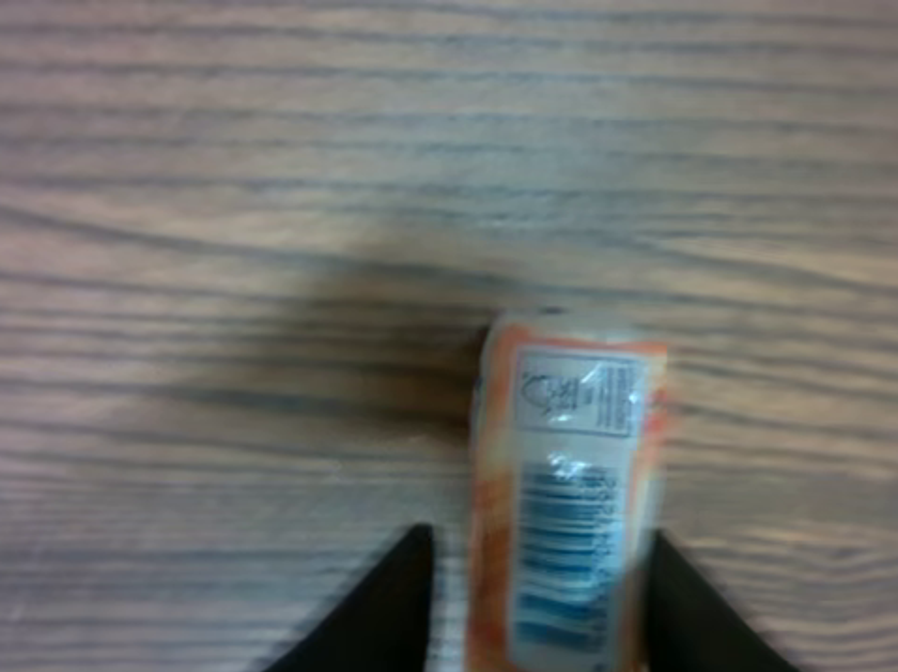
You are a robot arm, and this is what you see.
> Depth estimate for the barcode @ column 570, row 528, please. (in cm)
7.8
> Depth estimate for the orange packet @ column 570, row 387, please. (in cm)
7.9
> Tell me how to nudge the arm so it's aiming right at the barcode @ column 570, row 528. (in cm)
0.4 to the right / 1.7 up
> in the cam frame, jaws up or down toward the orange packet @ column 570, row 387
up
